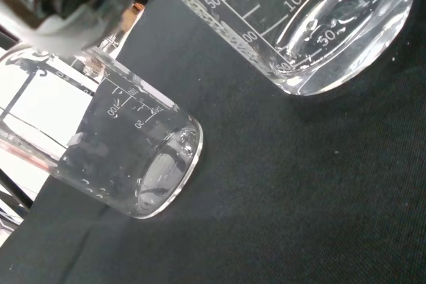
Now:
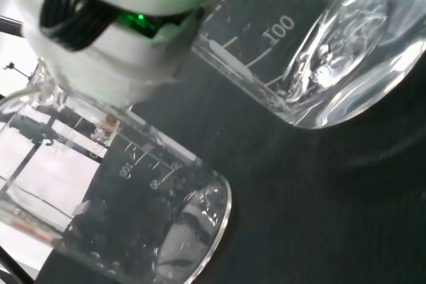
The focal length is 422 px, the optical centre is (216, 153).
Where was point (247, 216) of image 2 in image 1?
[214, 156]
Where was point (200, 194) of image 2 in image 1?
[177, 136]
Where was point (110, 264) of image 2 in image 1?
[98, 189]
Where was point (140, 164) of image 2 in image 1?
[126, 106]
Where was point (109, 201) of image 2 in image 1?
[98, 137]
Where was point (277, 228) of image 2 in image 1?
[235, 167]
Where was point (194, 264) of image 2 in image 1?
[168, 192]
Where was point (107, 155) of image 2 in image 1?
[97, 95]
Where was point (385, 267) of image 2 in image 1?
[303, 200]
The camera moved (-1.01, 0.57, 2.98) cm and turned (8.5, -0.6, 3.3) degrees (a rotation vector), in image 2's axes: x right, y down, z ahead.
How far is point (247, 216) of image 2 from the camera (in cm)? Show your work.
In image 1: (214, 156)
Lens distortion: small
Corrected for the turn = (214, 156) rotated by (-8.5, 0.6, -3.3) degrees = (220, 219)
Disparity in x = 220 - 247 = -27 px
Pixels from centre = 220 - 216 = 4 px
Depth = (focal length * move right - pixels from centre * move ahead) / disparity = (422 * (-1.01) - 4 * 2.98) / (-27) = (-426.22 - 11.92) / (-27) = -438.14 / (-27) = 16.2 cm
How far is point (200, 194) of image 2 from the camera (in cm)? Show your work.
In image 1: (177, 136)
Lens distortion: small
Corrected for the turn = (177, 136) rotated by (-8.5, 0.6, -3.3) degrees = (182, 201)
Disparity in x = 182 - 200 = -18 px
Pixels from centre = 182 - 216 = -34 px
Depth = (focal length * move right - pixels from centre * move ahead) / disparity = (422 * (-1.01) - (-34) * 2.98) / (-18) = (-426.22 - (-101.32)) / (-18) = -324.9 / (-18) = 18.0 cm
